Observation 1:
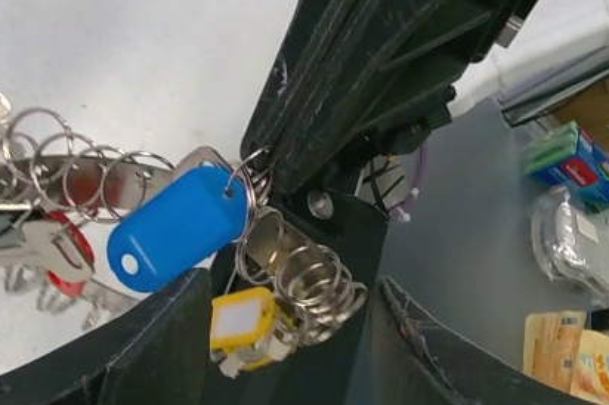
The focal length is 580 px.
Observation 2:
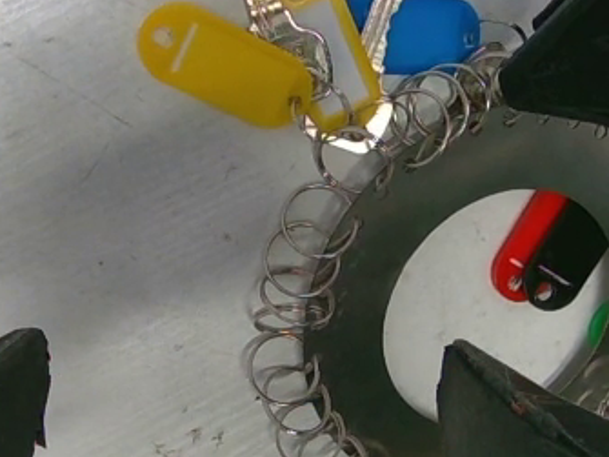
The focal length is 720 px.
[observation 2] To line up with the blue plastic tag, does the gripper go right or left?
right
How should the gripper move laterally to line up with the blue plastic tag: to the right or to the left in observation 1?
left
